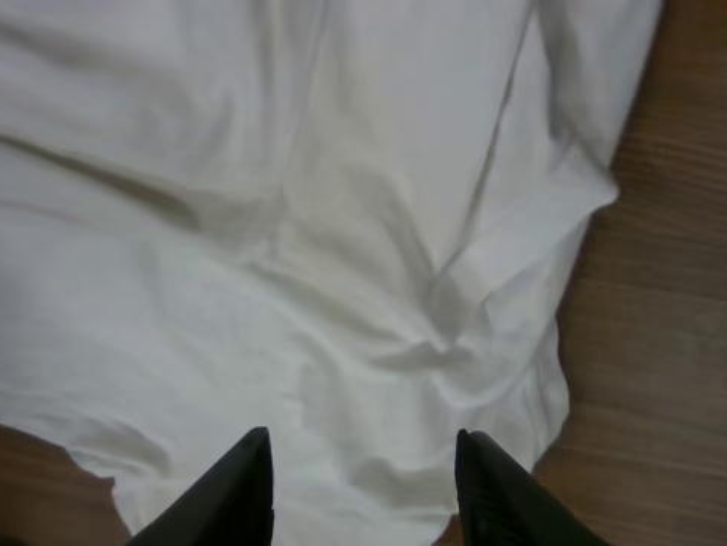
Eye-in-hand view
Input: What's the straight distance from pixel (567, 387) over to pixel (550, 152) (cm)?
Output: 10.8 cm.
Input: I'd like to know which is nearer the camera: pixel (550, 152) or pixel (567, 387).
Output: Pixel (550, 152).
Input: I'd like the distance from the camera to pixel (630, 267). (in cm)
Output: 19.7 cm.
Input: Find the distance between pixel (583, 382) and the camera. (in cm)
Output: 22.8 cm.
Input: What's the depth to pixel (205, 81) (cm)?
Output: 19.7 cm.
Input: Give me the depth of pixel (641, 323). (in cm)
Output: 20.8 cm.
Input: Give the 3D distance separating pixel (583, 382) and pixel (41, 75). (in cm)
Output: 27.7 cm.
